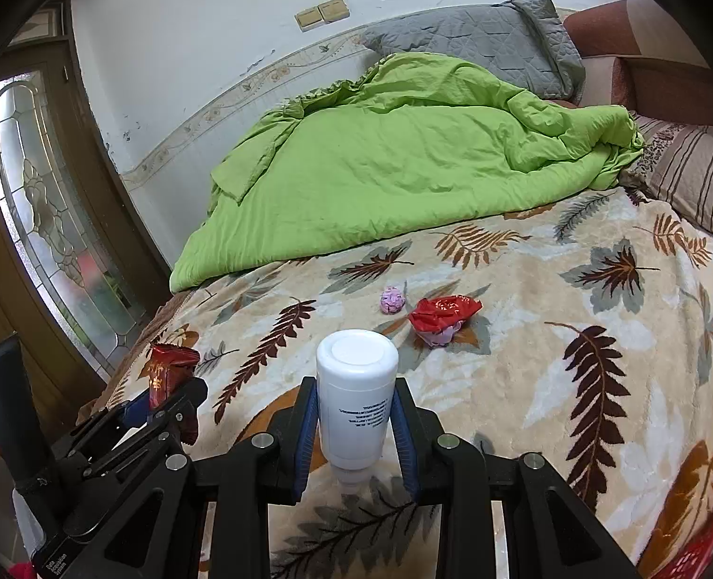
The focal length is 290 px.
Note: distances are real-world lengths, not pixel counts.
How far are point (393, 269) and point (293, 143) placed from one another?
44.2 centimetres

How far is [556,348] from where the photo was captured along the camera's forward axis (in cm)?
20.0

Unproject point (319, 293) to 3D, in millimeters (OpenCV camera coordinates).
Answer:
(-56, 7, 442)

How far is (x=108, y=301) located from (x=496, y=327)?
1147 mm

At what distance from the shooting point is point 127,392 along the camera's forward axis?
39.6 cm

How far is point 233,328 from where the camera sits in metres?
0.419

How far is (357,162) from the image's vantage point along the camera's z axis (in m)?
0.585

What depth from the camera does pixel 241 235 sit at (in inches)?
24.19

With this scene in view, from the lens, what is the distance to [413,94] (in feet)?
1.956

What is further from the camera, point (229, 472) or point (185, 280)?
point (185, 280)

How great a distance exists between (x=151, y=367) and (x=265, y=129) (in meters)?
0.719

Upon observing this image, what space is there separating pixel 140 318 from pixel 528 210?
4.097 ft

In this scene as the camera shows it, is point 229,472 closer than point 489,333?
Yes

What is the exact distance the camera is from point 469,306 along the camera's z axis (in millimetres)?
272

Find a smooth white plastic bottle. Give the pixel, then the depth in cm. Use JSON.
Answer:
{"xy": [357, 395], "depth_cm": 9.5}

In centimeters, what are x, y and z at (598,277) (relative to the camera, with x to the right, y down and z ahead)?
(27.3, -1.9, 24.3)

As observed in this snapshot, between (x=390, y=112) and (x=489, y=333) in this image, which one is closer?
(x=489, y=333)

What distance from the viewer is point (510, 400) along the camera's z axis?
182mm
